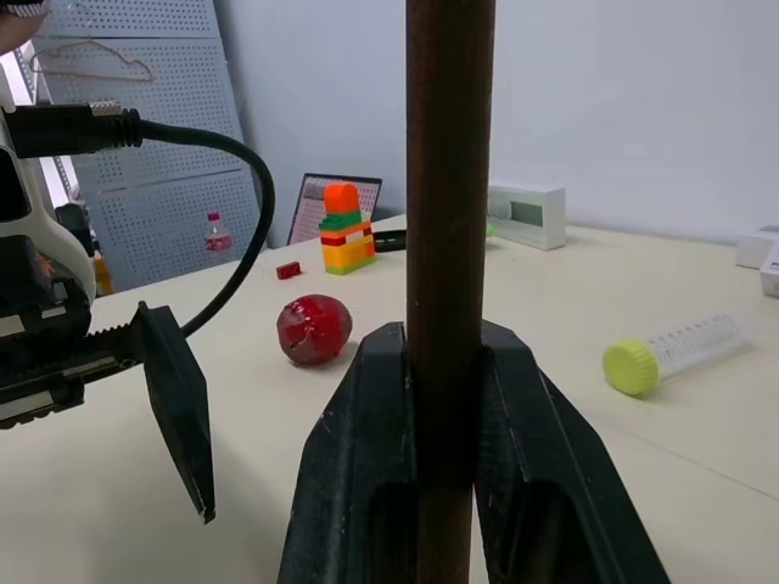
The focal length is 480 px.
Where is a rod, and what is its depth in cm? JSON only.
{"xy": [450, 33], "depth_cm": 6.4}
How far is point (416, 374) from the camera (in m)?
0.076
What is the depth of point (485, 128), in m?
0.069
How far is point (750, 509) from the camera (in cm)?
21.5
